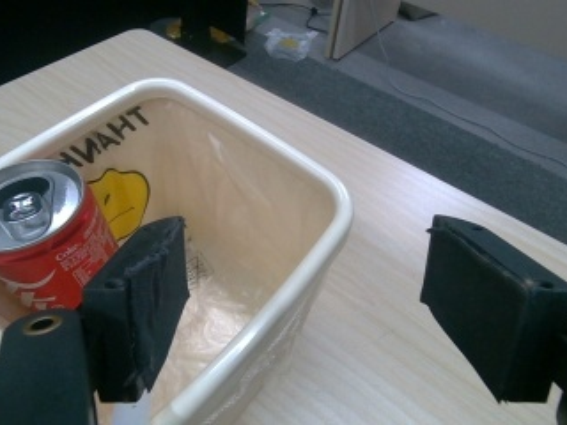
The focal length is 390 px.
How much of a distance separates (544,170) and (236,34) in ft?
4.06

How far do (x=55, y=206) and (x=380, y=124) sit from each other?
143.6cm

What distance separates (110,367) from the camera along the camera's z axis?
66 millimetres

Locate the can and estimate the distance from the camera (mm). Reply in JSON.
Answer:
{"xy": [29, 225], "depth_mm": 161}

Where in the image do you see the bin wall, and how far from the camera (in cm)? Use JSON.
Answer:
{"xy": [295, 172], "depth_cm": 20.9}

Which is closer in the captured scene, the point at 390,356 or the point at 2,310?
the point at 2,310

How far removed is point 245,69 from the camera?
1.63m

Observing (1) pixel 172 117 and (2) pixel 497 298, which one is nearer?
(2) pixel 497 298

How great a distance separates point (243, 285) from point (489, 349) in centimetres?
24.7

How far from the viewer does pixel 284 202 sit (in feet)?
0.77

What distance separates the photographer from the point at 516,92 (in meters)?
1.70

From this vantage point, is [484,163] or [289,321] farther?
[484,163]

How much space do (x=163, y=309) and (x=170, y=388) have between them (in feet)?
0.70

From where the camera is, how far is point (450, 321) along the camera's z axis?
0.09 metres

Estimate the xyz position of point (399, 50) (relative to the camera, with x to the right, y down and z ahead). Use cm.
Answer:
(54.5, -76.4, 182.7)

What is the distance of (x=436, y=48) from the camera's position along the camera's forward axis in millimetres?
1863

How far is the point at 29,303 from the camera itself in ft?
0.60

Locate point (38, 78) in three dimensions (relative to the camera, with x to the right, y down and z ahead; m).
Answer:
(-0.306, -0.167, 0.466)

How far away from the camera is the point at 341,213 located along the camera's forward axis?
0.18 meters
